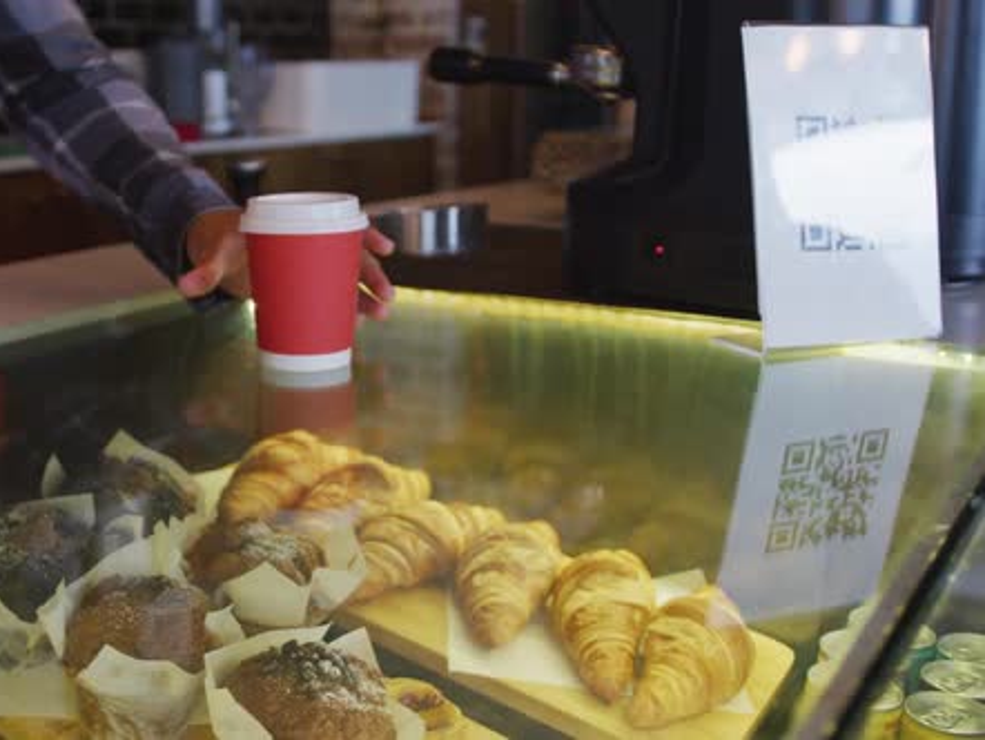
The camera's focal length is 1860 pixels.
- width of the red takeaway coffee cup in scene (millimeters): 78
- the red takeaway coffee cup long side (millimeters): 130
- camera depth of the red takeaway coffee cup (millimeters): 1347
